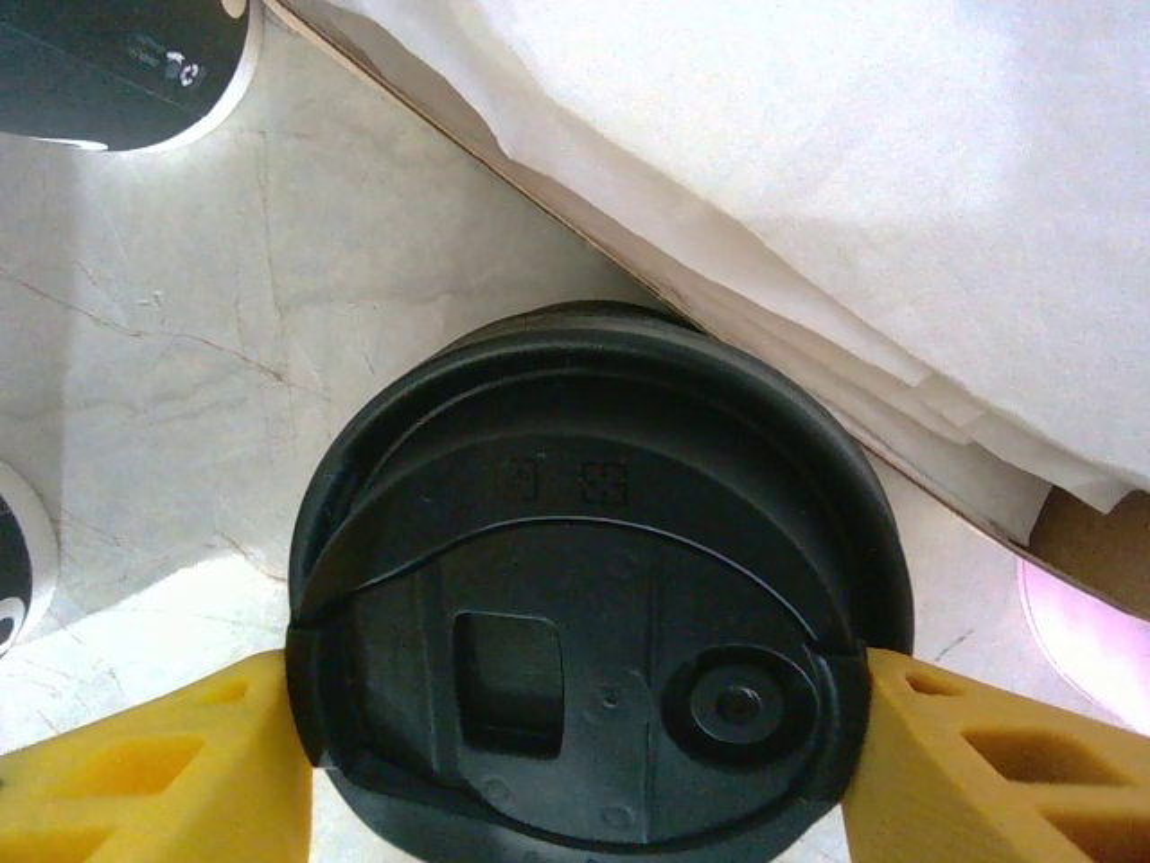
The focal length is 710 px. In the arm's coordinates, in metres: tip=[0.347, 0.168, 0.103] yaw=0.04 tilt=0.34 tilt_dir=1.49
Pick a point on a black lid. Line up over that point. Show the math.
Black lid: at (597, 561)
Where the gripper would land: (578, 700)
Error right in the image ≈ 0.003 m
Error up in the image ≈ 0.020 m
Image right, in the arm's axes = (cos(yaw), sin(yaw)) = (cos(0.04), sin(0.04)) = (0.999, 0.040)
Image up, in the arm's axes = (-sin(yaw), cos(yaw)) = (-0.040, 0.999)
Move = error right × image right + error up × image up = 0.003 × (0.999, 0.040) + 0.020 × (-0.040, 0.999) = (0.002, 0.020) m
Goal = tip + move = (0.347, 0.168) + (0.002, 0.020) = (0.349, 0.188) m
Distance to move = √(0.002² + 0.020²) = 0.02010 m
Already lined up (within 0.02 m)? 0.02010 ≥ 0.02, so no
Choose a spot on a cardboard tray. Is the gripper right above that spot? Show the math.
Cardboard tray: at (1100, 552)
Where the gripper would land: (578, 700)
Error right in the image ≈ 0.105 m
Error up in the image ≈ 0.004 m
Image right, in the arm's axes = (cos(yaw), sin(yaw)) = (cos(0.04), sin(0.04)) = (0.999, 0.040)
Image up, in the arm's axes = (-sin(yaw), cos(yaw)) = (-0.040, 0.999)
Move = error right × image right + error up × image up = 0.105 × (0.999, 0.040) + 0.004 × (-0.040, 0.999) = (0.105, 0.008) m
Goal = tip + move = (0.347, 0.168) + (0.105, 0.008) = (0.452, 0.176) m
Distance to move = √(0.105² + 0.008²) = 0.105 m
Lined up (within 0.02 m)? 0.105 ≥ 0.02, so no
